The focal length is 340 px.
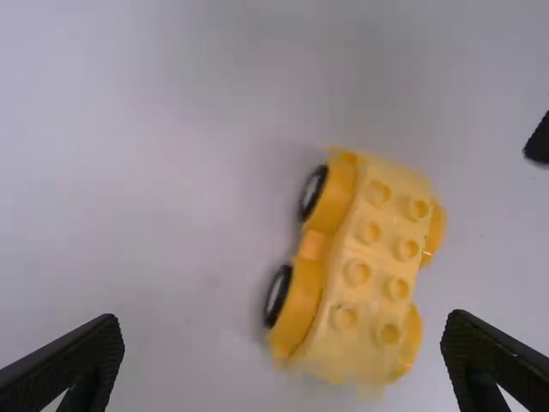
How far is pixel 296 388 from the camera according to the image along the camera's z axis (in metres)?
0.144

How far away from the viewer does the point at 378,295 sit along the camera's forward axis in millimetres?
119

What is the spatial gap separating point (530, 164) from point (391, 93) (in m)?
0.095

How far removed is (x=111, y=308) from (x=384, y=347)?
0.352 ft

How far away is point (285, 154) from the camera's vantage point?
0.547 feet

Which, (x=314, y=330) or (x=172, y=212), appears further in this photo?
(x=172, y=212)

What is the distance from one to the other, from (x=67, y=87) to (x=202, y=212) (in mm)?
85

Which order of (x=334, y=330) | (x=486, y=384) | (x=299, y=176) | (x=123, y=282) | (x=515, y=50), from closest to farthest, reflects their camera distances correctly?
(x=486, y=384) < (x=334, y=330) < (x=123, y=282) < (x=299, y=176) < (x=515, y=50)

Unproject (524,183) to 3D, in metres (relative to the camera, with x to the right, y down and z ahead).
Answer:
(0.142, -0.015, 0.194)

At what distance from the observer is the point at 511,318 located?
0.173 m

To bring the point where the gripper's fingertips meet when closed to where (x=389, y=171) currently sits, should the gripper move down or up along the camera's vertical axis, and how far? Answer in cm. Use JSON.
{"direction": "up", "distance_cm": 5.0}

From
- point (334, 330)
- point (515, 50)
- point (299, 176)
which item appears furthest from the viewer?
point (515, 50)

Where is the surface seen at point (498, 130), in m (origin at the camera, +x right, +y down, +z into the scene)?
(0.130, -0.047, 0.199)

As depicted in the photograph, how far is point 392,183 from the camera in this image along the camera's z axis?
13.1cm

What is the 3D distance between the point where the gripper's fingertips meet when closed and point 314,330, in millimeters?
23

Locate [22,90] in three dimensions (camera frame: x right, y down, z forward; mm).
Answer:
(-115, -53, 148)

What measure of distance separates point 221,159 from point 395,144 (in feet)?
0.306

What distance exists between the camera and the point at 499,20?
21.9 centimetres

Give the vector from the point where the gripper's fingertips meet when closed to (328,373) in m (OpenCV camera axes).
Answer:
(0.016, 0.024, 0.024)

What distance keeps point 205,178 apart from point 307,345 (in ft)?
0.281

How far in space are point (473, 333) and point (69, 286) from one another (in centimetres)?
14.3

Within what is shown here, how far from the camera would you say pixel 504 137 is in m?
0.199

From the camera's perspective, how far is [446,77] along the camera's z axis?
0.199 meters

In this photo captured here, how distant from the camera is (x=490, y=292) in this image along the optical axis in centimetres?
17.4

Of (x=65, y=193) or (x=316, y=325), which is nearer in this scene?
(x=316, y=325)

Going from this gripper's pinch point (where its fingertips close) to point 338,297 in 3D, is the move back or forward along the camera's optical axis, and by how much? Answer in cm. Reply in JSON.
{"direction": "forward", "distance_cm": 2.0}

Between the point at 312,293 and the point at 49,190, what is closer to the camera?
the point at 312,293
